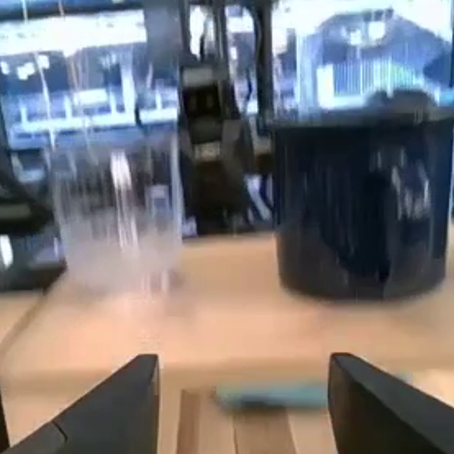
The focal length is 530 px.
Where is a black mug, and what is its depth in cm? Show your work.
Pixel: (363, 163)
Opposite edges: (363, 113), (370, 299)
Size in the image = √((370 - 363)² + (299 - 113)²) = 186 px
Actual size ≈ 8.6 cm
Depth = focal length · actual size / size in the image = 530 · 8.6 / 186 = 24.5 cm
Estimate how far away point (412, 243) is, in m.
0.227
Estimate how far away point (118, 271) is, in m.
0.281
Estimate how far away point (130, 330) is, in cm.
25.5
